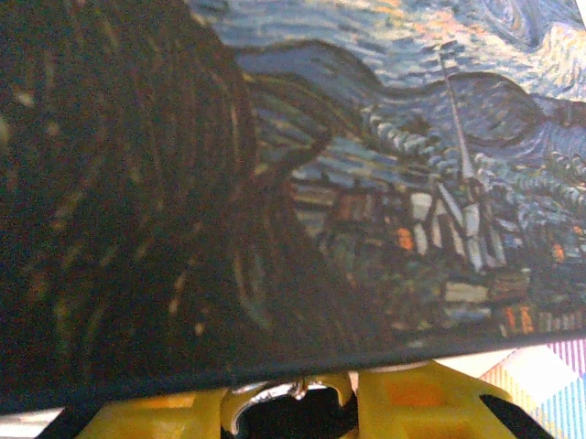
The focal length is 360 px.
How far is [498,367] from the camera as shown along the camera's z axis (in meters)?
0.71

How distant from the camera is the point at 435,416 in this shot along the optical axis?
0.183ft

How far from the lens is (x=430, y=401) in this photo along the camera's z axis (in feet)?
0.20

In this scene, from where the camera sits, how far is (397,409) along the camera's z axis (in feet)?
0.19

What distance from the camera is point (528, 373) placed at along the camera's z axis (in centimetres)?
68.2

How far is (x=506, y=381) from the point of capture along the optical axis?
27.40 inches

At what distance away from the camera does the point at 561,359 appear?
2.174ft
